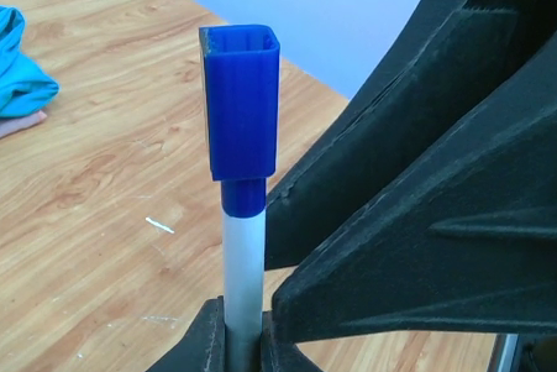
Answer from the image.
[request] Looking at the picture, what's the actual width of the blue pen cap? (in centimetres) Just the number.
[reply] 1.1
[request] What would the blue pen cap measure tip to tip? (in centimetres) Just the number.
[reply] 2.5
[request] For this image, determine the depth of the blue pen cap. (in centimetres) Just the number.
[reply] 7.0
